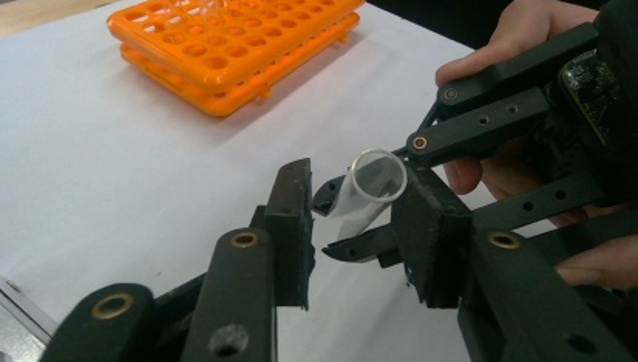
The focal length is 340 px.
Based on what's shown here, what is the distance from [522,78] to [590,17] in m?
0.036

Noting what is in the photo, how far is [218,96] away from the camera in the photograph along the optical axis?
27.3cm

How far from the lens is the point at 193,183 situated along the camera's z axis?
0.242 m

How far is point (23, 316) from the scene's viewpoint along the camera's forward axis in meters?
0.174

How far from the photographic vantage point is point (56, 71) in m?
0.291

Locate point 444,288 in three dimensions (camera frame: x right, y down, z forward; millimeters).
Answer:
(29, 25, 78)

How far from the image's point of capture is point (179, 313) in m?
0.067

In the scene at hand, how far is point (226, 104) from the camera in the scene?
0.269 m

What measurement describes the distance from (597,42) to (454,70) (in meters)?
0.045

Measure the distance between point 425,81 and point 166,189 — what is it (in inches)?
11.21

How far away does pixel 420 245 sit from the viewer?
0.082m

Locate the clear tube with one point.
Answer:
(369, 186)

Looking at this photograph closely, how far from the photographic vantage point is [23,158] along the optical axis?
0.233 metres

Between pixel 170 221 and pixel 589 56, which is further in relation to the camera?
pixel 170 221

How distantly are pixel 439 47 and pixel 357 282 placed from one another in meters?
0.333

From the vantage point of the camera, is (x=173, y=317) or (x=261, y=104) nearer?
(x=173, y=317)

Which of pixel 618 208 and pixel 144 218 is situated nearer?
pixel 618 208

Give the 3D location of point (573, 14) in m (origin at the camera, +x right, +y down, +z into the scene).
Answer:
(0.095, -0.062, 0.125)
